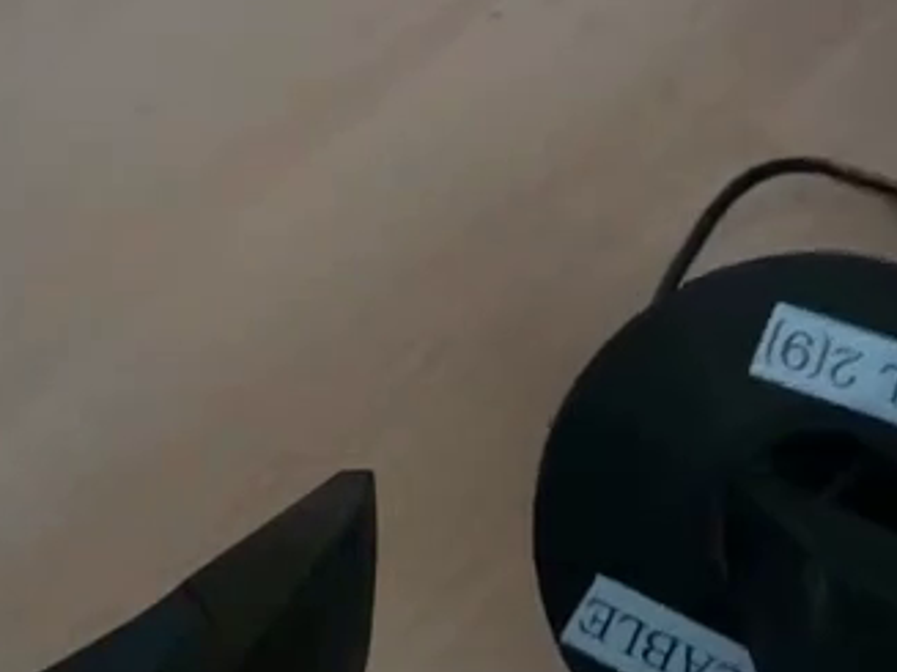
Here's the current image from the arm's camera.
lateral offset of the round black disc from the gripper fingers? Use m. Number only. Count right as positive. 0.014
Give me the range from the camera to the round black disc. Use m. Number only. 0.109
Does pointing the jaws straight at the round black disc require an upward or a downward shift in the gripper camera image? up
